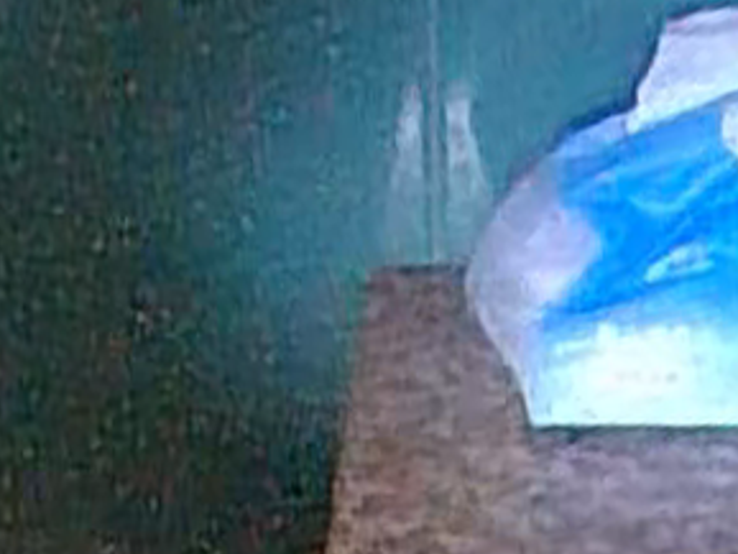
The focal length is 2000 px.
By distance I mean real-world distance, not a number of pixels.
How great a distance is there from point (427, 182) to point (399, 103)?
53mm

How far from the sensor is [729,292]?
52.6 centimetres

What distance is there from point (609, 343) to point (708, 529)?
0.060 meters

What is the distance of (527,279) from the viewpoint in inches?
21.26

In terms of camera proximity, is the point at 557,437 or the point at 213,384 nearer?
the point at 213,384

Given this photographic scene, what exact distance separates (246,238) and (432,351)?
0.201 metres

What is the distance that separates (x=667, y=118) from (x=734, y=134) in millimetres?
18

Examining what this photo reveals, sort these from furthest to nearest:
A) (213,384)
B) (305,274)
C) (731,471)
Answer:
(731,471)
(305,274)
(213,384)

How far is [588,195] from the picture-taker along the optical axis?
1.715 feet

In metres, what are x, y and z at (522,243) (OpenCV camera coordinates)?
(0.041, -0.009, 0.538)

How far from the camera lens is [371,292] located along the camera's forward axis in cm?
61.3

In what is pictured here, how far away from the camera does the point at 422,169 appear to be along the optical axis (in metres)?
0.663

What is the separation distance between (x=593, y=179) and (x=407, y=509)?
0.322 ft

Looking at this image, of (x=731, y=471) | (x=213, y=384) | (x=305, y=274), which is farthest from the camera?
(x=731, y=471)

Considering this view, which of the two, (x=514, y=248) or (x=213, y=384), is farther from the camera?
(x=514, y=248)

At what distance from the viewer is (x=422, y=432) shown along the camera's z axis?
1.789 ft

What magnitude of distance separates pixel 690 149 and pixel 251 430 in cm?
15.5

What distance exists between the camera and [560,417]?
0.528m

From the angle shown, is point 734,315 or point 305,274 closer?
point 305,274

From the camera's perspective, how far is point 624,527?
492mm

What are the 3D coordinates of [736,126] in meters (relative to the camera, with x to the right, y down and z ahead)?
(0.094, -0.039, 0.521)

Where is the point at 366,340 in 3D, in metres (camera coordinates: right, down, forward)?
(-0.001, 0.019, 0.590)

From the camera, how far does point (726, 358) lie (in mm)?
527
